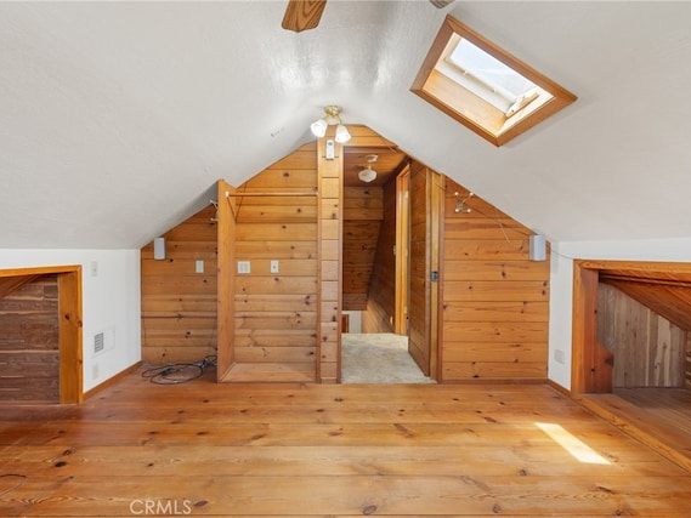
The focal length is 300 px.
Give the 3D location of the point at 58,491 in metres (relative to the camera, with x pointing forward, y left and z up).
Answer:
(1.31, 1.35, -1.09)

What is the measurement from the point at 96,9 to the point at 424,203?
251 cm

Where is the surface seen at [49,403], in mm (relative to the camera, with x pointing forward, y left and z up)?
(2032, 2160, -1050)

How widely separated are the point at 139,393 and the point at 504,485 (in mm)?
2515

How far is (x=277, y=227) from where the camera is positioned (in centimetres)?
286

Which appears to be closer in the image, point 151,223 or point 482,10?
point 482,10

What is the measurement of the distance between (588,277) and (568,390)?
0.90m

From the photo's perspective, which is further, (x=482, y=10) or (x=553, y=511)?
(x=553, y=511)

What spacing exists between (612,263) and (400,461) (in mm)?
1905

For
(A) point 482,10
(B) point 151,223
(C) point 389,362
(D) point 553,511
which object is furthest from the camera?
(C) point 389,362

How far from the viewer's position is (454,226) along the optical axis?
8.52 feet

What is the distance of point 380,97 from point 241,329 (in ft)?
7.66

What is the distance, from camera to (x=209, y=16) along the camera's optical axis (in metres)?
1.09

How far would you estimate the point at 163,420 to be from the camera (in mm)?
1909

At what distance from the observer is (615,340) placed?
2624mm

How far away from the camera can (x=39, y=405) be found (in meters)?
2.01

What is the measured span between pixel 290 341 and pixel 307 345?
17 cm

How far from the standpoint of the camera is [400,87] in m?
1.80

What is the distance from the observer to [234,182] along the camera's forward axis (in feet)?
8.68

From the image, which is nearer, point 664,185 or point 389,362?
point 664,185

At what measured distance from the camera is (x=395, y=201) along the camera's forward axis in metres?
4.21

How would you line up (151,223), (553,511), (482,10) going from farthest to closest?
(151,223) → (553,511) → (482,10)

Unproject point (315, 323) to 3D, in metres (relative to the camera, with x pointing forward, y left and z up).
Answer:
(2.92, 0.31, -0.64)
